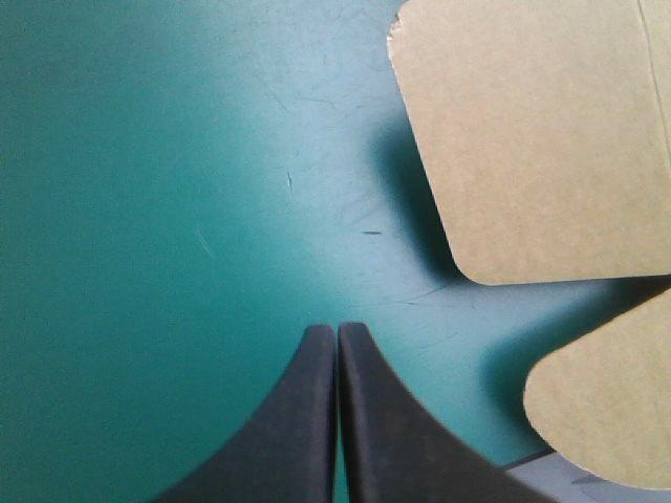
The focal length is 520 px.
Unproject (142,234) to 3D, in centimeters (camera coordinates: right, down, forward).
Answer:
(-9.6, 0.4, 26.5)

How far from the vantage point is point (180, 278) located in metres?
0.263

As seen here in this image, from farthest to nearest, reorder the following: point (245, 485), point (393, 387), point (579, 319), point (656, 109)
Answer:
point (579, 319)
point (656, 109)
point (393, 387)
point (245, 485)

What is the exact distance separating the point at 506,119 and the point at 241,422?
18.5cm

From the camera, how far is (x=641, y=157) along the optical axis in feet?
0.649

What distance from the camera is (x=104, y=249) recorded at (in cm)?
26.4

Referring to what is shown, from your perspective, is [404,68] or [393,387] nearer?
[393,387]

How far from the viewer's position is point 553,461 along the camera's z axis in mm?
251

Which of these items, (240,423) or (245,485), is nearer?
(245,485)

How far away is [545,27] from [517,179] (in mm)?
57

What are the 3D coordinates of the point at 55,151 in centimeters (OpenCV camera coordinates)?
(-14.2, -3.8, 27.0)

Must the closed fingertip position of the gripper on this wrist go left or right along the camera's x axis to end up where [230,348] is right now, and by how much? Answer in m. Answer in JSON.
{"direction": "left", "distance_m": 0.052}

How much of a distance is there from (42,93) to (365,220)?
181 millimetres

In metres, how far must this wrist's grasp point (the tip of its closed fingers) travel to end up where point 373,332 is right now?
0.143

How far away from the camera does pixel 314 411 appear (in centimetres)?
8.0

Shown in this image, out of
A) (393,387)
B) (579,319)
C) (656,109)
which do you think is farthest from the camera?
(579,319)

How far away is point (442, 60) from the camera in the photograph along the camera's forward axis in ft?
0.646

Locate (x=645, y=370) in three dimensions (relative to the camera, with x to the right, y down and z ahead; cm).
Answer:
(13.2, 6.1, 22.0)

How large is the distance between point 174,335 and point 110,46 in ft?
0.510

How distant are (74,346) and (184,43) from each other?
16.5 centimetres

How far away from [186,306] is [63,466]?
3.71 inches

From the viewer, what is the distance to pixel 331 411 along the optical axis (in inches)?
3.69

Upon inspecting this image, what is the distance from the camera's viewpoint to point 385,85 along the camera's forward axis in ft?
0.901

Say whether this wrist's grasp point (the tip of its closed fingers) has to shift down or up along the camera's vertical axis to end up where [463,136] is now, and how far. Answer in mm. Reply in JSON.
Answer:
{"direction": "up", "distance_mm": 67}

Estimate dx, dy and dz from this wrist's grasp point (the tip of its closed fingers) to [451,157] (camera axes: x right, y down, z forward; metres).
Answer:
(0.047, -0.059, 0.090)

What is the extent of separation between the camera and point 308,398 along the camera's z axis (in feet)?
0.276

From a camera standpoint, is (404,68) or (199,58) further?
(199,58)
